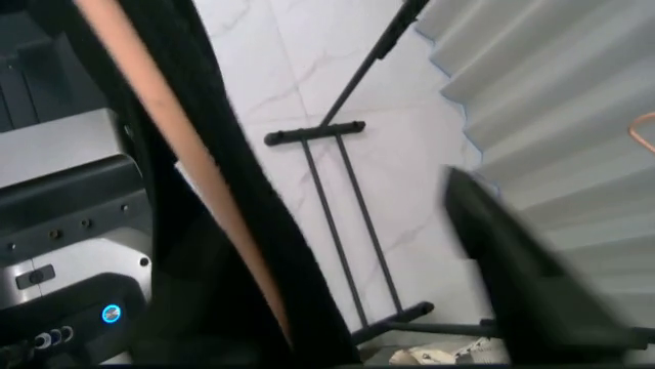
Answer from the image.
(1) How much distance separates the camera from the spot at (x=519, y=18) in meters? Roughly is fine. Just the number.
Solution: 1.16
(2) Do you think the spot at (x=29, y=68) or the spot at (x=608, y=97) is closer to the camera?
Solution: spot at (x=29, y=68)
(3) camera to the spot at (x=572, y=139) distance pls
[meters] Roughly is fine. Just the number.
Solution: 1.13
